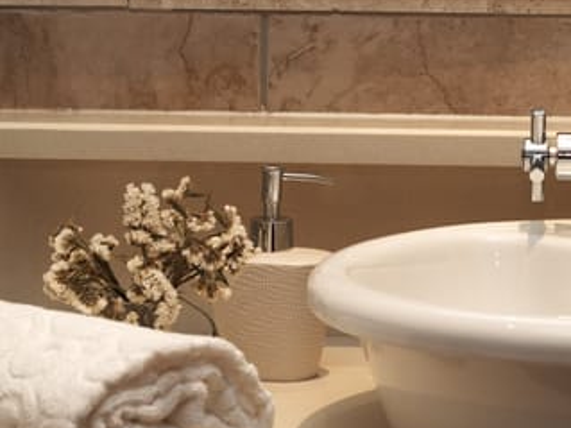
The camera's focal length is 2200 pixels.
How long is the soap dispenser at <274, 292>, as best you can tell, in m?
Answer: 0.167 m.
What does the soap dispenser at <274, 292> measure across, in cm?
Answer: 6.9 cm.
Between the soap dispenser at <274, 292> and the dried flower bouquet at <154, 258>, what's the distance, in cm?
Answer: 9.7 cm.
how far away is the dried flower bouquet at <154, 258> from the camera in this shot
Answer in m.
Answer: 1.687 m.
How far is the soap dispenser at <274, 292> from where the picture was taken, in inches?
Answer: 67.4 in.
